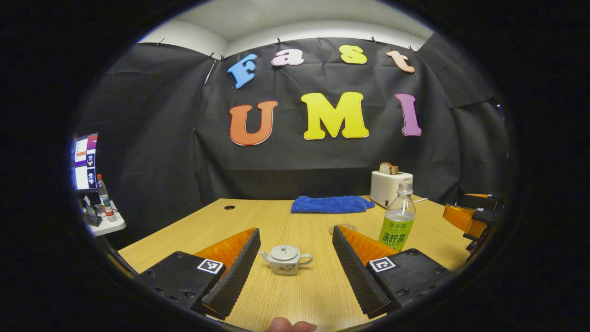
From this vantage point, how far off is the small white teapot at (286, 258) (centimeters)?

20.9

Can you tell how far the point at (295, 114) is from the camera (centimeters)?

75.1

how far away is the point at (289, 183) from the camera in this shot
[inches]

29.5

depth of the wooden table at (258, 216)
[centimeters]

53.7

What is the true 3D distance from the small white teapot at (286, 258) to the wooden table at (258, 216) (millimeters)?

355

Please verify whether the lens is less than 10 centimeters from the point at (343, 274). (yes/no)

no

